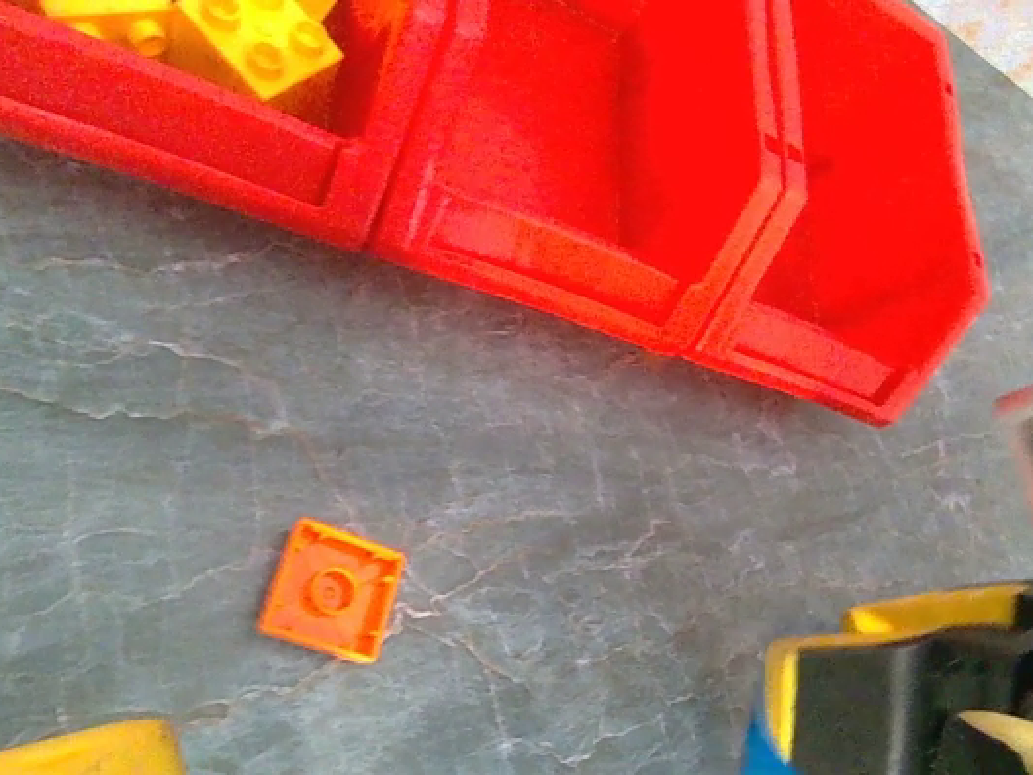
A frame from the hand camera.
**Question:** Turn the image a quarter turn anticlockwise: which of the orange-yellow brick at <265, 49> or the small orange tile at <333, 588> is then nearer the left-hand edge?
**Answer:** the orange-yellow brick

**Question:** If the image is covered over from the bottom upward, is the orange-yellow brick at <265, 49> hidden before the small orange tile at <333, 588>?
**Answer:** no

